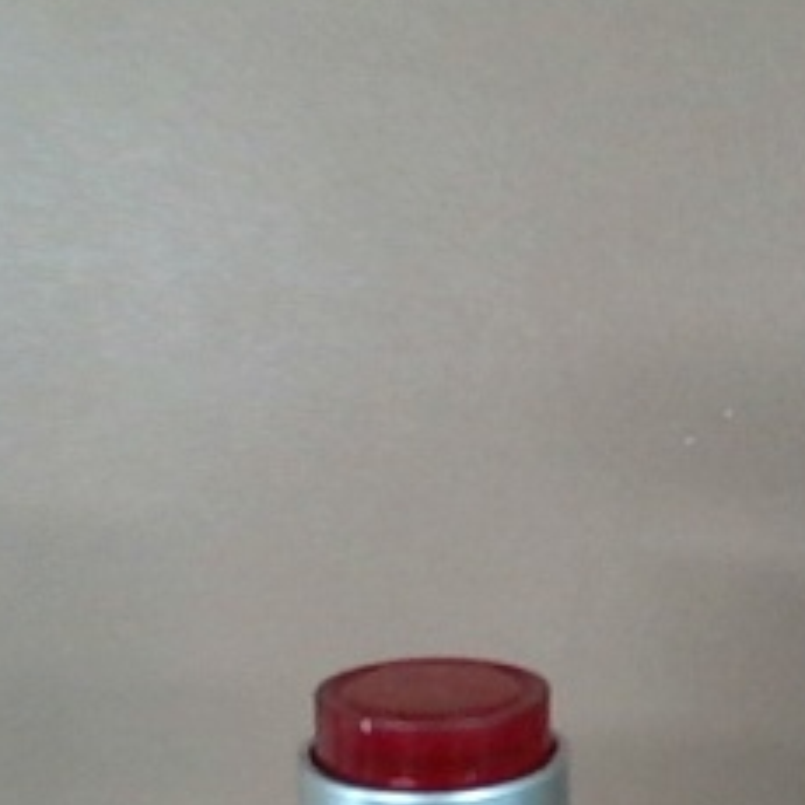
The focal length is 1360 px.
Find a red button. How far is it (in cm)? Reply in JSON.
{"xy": [439, 726], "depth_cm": 12.8}
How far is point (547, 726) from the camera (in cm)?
13.7
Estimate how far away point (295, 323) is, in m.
0.282
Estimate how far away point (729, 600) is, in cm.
29.1
